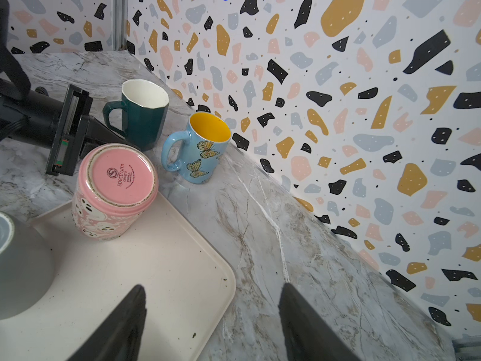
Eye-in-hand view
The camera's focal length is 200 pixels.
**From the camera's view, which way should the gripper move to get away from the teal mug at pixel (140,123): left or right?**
right

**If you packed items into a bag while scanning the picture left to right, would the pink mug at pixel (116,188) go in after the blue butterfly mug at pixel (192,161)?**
no

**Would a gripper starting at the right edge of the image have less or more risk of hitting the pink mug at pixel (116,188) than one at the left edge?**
less

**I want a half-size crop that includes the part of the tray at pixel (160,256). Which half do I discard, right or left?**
right

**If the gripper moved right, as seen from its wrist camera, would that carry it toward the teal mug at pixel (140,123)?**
no

